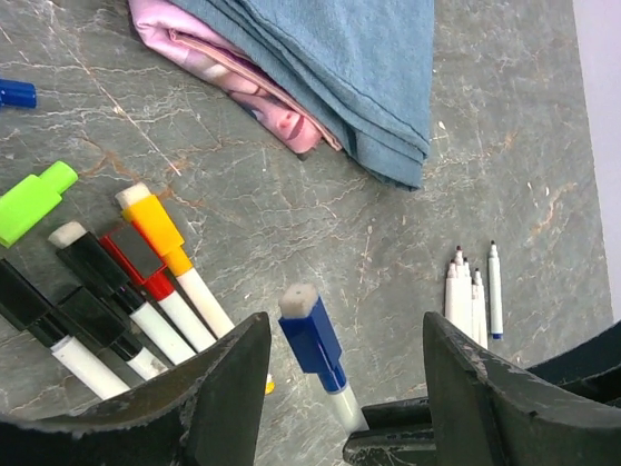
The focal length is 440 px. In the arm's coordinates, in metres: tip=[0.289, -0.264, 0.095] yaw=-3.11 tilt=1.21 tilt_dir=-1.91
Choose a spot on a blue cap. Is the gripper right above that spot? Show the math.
Blue cap: at (6, 92)
Where the gripper would land: (339, 322)
Offset right in the picture ~ -0.094 m
Offset up in the picture ~ 0.079 m
Picture right, in the arm's axes = (cos(yaw), sin(yaw)) = (cos(-3.11), sin(-3.11)) = (-1.000, -0.032)
Picture up, in the arm's axes = (-sin(yaw), cos(yaw)) = (0.032, -1.000)
Move = offset right * picture right + offset up * picture up = -0.094 * (-1.000, -0.032) + 0.079 * (0.032, -1.000) = (0.097, -0.076) m
Target = tip + move = (0.289, -0.264) + (0.097, -0.076) = (0.386, -0.340) m
Distance to move = sqrt(0.097**2 + (-0.076)**2) = 0.123 m
Lined up (within 0.02 m)? 0.123 >= 0.02, so no
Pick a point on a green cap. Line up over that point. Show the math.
Green cap: at (28, 204)
Where the gripper would land: (339, 322)
Offset right in the picture ~ -0.084 m
Offset up in the picture ~ 0.041 m
Picture right, in the arm's axes = (cos(yaw), sin(yaw)) = (cos(-3.11), sin(-3.11)) = (-1.000, -0.032)
Picture up, in the arm's axes = (-sin(yaw), cos(yaw)) = (0.032, -1.000)
Move = offset right * picture right + offset up * picture up = -0.084 * (-1.000, -0.032) + 0.041 * (0.032, -1.000) = (0.085, -0.038) m
Target = tip + move = (0.289, -0.264) + (0.085, -0.038) = (0.374, -0.302) m
Distance to move = sqrt(0.085**2 + (-0.038)**2) = 0.093 m
Lined up to begin with (within 0.02 m)? 0.093 >= 0.02, so no
